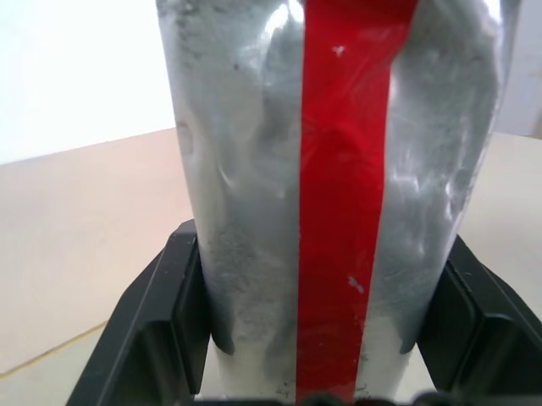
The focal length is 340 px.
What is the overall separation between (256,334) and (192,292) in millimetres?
15

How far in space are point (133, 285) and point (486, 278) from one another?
68mm

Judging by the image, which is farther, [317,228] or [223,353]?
[223,353]

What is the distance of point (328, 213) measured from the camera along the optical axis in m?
0.05

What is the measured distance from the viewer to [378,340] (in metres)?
0.07

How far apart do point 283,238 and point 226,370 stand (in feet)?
0.14

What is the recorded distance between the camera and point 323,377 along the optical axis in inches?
2.72

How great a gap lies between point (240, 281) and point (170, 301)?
0.042 ft

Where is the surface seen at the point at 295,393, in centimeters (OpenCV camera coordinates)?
(0.5, 4.1, 7.2)

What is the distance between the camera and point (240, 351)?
70 millimetres

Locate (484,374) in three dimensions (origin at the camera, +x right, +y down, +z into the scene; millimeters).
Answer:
(40, 32, 62)

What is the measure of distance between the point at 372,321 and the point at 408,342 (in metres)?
0.01

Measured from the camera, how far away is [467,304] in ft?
0.20

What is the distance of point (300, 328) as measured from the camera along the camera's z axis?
0.205ft

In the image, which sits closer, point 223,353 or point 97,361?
point 97,361

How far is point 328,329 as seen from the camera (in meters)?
0.06

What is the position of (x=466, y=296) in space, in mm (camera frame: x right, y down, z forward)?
(36, 17, 61)

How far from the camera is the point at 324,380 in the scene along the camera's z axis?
0.228 feet

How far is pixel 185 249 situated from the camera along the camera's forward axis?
7.1 cm
